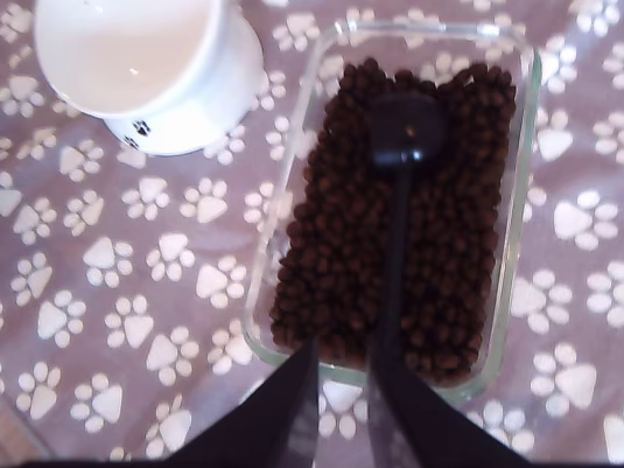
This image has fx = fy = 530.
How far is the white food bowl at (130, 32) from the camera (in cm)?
32.5
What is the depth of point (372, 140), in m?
0.263
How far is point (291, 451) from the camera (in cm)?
9.3
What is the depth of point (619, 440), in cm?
25.2
